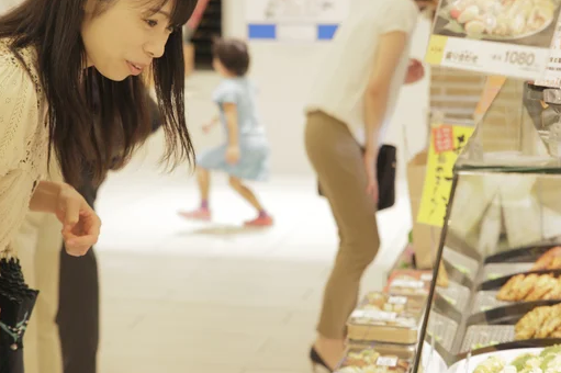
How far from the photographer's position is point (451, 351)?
6.65 ft

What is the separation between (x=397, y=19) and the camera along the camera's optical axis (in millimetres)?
3518

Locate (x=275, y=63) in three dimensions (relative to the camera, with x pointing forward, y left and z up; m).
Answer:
(8.87, 0.06, 1.24)

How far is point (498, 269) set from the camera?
2.56 meters

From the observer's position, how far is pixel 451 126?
2788mm

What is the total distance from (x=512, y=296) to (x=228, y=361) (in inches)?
80.0

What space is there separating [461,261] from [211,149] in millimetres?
4645

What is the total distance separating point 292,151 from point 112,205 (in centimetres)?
211

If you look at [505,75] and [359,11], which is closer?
[505,75]

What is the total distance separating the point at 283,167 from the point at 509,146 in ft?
24.9

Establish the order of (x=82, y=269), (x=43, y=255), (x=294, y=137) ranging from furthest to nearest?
(x=294, y=137) → (x=82, y=269) → (x=43, y=255)

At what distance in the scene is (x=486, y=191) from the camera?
8.66ft

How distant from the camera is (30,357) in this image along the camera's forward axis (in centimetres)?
291

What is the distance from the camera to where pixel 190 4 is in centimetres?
156

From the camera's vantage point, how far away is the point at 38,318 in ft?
10.2

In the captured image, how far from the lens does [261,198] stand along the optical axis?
7.98 metres

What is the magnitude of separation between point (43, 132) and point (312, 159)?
7.63 feet

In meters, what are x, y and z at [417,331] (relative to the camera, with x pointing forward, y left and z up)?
(2.27, -0.35, -0.38)

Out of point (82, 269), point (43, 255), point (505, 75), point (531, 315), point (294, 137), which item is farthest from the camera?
point (294, 137)

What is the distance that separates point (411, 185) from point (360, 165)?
506 mm

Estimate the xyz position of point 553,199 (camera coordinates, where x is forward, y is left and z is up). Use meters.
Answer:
(2.65, -0.83, -0.04)

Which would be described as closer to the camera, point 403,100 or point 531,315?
point 531,315

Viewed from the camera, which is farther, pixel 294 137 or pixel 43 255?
pixel 294 137
